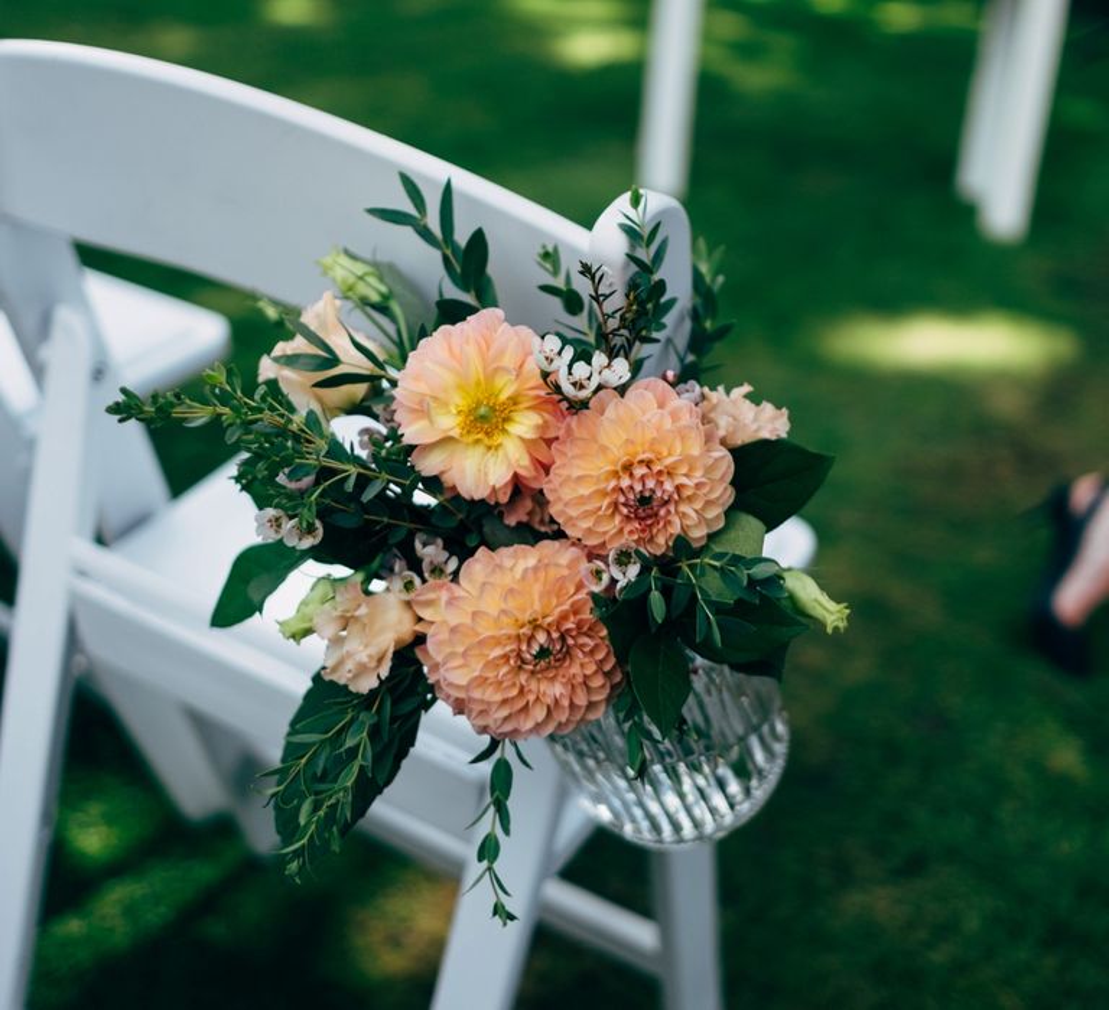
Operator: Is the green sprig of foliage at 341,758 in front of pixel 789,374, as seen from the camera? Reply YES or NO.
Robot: YES
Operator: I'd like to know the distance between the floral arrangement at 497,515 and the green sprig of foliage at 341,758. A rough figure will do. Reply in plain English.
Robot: Straight-line distance, the floral arrangement at 497,515 to the green sprig of foliage at 341,758: 13 centimeters.
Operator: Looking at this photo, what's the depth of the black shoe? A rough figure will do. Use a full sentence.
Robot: The depth of the black shoe is 186 centimeters.
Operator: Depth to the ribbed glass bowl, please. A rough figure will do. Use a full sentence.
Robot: From where the picture was taken, the ribbed glass bowl is about 99 centimeters away.
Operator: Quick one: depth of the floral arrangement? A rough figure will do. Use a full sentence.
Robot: Relative to the camera, the floral arrangement sits at a depth of 91 centimeters.
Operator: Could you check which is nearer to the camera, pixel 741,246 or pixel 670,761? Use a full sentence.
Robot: The nearer to the camera, of pixel 741,246 and pixel 670,761, is pixel 670,761.
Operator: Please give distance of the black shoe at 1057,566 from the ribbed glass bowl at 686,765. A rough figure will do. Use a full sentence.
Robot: The distance from the black shoe at 1057,566 to the ribbed glass bowl at 686,765 is 96 centimeters.
